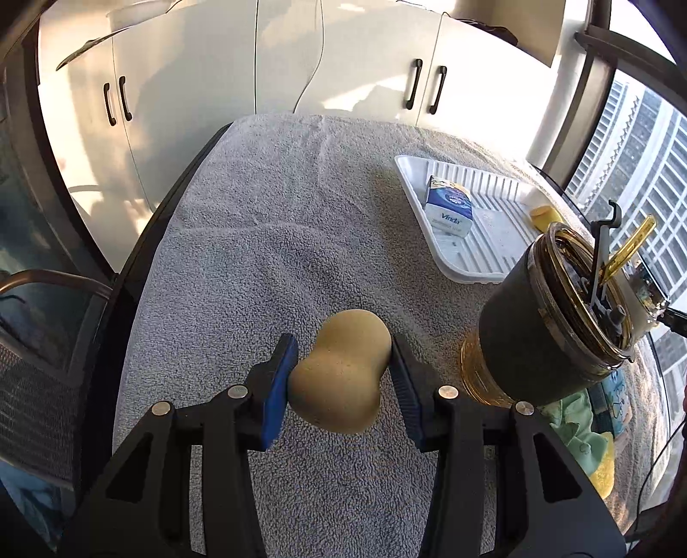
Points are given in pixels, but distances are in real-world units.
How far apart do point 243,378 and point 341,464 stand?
0.260ft

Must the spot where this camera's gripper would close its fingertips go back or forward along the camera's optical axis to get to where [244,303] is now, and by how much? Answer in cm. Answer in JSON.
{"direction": "forward", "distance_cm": 5.3}

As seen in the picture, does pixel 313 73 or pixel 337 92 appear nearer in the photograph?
pixel 313 73

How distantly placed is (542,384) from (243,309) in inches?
7.61

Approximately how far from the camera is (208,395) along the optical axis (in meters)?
0.138

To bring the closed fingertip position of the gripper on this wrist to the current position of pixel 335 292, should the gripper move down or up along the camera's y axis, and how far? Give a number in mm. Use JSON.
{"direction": "up", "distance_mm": 21}

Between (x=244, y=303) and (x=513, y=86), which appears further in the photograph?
(x=513, y=86)

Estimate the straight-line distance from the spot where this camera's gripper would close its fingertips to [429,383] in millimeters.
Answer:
58

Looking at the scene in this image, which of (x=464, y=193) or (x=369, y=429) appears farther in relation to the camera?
(x=464, y=193)

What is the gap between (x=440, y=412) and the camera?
6.9 cm

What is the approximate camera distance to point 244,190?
0.886 feet

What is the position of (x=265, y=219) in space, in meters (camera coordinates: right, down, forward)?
(-0.072, -0.052, 0.241)

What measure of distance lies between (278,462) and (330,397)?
79 mm

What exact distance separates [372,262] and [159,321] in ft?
0.589

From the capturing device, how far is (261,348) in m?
0.164

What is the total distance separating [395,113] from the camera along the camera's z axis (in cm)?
52.7

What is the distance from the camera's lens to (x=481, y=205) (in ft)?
1.008

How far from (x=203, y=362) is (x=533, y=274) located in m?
0.196

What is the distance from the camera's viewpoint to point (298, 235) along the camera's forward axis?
228 mm

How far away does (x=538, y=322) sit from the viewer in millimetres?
92

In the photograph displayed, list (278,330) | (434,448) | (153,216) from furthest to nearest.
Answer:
1. (153,216)
2. (278,330)
3. (434,448)

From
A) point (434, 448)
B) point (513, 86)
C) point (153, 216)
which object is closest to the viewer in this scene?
point (434, 448)

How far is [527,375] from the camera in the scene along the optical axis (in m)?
0.102

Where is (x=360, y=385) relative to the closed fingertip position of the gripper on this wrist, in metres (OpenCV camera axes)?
(0.007, 0.004, -0.043)

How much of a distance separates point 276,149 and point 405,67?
370 mm

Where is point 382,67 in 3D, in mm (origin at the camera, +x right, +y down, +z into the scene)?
(90, -445, 436)

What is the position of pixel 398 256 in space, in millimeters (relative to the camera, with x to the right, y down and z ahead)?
(51, -16, 231)
